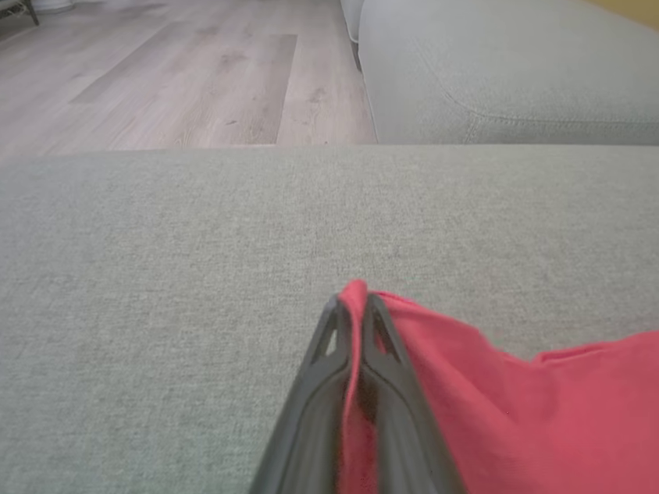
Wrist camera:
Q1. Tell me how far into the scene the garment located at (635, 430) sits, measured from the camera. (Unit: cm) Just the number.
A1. 11.1

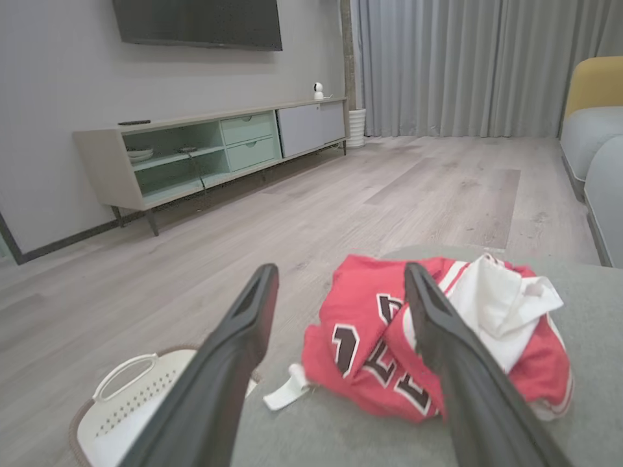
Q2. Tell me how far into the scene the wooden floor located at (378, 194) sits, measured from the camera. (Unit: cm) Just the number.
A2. 180.5

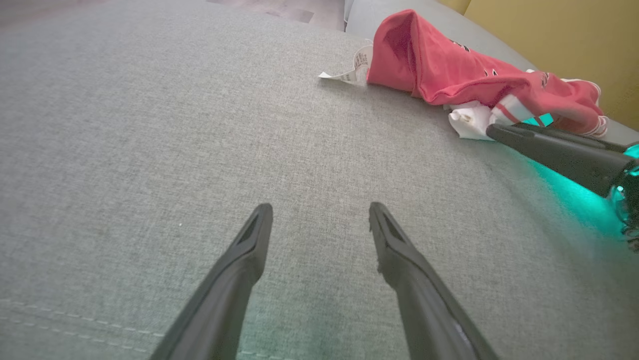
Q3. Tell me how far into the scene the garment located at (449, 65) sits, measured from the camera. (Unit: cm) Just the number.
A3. 19.8

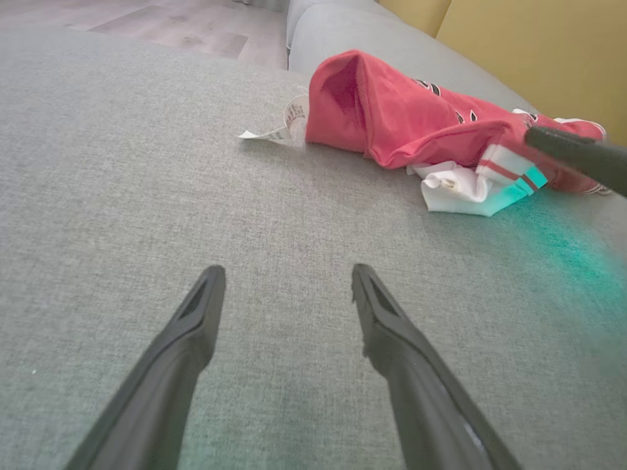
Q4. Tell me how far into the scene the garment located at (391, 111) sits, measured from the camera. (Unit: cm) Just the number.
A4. 21.0

